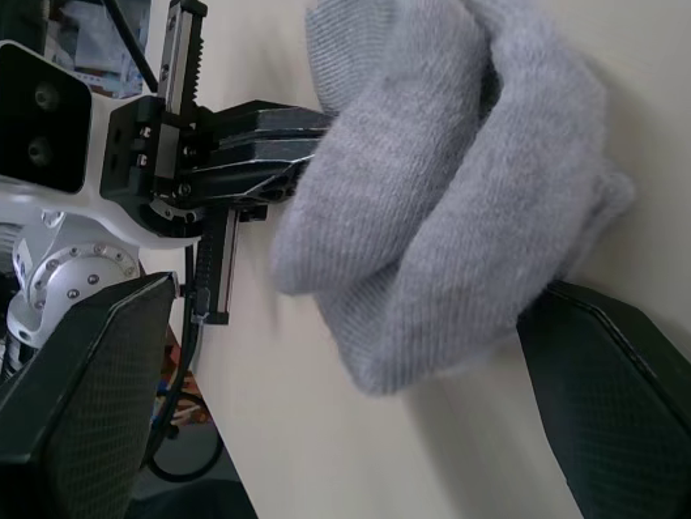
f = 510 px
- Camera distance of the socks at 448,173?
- Its depth is about 0.08 metres.
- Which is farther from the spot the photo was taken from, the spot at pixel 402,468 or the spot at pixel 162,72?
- It's the spot at pixel 162,72.
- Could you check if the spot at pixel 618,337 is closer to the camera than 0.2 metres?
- Yes
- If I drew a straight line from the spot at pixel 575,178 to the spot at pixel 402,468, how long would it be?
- It comes to 0.11 metres.
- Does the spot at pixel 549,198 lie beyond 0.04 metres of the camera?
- Yes
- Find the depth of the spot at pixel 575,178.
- 0.08 metres from the camera.
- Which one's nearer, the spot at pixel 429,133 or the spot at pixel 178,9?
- Going with the spot at pixel 429,133.
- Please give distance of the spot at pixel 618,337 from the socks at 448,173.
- Approximately 0.03 metres.
